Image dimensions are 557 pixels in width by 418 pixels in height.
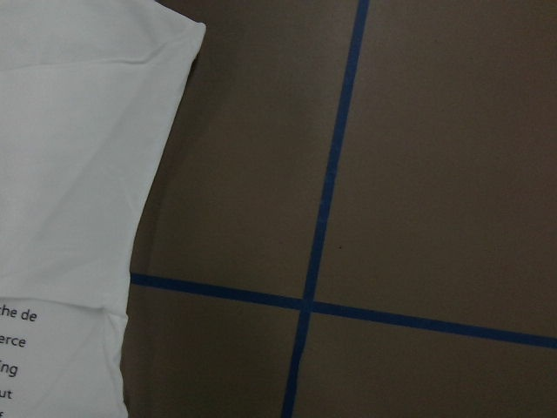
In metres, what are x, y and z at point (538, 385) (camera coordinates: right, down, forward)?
(0.244, 0.168, 0.378)

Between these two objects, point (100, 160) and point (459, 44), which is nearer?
point (100, 160)

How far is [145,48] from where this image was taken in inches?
14.19

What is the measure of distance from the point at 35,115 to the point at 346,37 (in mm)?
288

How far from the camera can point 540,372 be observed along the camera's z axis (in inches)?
14.90

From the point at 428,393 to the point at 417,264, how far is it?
119 millimetres

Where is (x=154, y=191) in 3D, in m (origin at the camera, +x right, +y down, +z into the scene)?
(-0.111, -0.015, 0.358)

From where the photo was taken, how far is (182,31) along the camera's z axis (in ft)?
1.19

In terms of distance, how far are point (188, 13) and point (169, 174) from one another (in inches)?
5.82

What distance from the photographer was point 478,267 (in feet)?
1.24

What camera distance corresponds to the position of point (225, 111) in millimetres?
365

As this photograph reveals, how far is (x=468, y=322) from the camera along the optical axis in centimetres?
37.5

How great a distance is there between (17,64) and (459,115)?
403 millimetres

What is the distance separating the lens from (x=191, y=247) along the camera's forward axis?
35.8cm

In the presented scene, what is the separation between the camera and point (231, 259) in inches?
14.18

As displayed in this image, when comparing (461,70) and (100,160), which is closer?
(100,160)

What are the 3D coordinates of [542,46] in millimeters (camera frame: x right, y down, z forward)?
(256, -157, 389)

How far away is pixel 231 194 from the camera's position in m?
0.36

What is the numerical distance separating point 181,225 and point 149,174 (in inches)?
2.06

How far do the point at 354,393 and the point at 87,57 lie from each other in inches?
15.12
